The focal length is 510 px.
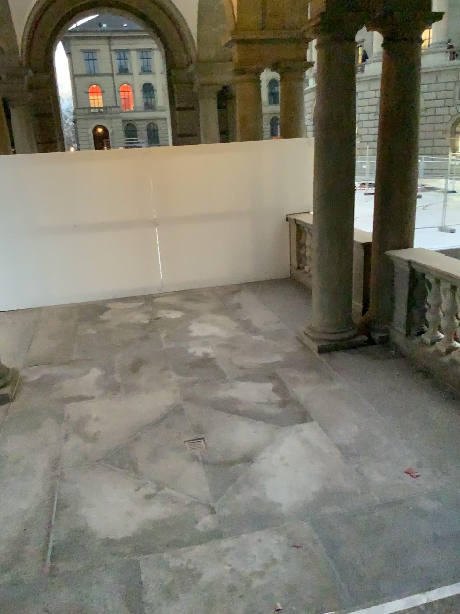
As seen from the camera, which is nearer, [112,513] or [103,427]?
[112,513]

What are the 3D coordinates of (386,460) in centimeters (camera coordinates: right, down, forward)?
(107, 110, 348)

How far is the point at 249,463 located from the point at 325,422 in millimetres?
776

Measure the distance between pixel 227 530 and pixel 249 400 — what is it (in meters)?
1.56

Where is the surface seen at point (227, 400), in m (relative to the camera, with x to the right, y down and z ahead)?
(-0.01, 0.88, 4.46)

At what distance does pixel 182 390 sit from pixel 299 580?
7.56 ft

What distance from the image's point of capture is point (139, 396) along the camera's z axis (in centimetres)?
461

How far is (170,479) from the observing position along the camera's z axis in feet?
11.3

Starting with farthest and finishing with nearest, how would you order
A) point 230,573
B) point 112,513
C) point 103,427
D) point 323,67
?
point 323,67, point 103,427, point 112,513, point 230,573

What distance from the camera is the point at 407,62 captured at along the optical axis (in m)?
4.73

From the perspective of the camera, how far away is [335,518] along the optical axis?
118 inches

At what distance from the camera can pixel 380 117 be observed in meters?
4.93

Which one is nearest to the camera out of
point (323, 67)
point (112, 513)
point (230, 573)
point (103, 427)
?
point (230, 573)

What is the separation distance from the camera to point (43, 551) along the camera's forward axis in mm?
2869

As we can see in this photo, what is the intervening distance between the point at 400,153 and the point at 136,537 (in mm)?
4073

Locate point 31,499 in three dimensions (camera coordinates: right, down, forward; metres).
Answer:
(-1.29, 1.29, 3.31)

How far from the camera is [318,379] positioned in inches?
186

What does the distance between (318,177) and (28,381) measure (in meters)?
3.45

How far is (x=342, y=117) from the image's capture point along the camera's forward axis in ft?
15.6

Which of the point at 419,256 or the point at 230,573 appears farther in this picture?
the point at 419,256

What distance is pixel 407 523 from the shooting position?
2.93m

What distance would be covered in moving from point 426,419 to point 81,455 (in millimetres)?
2636
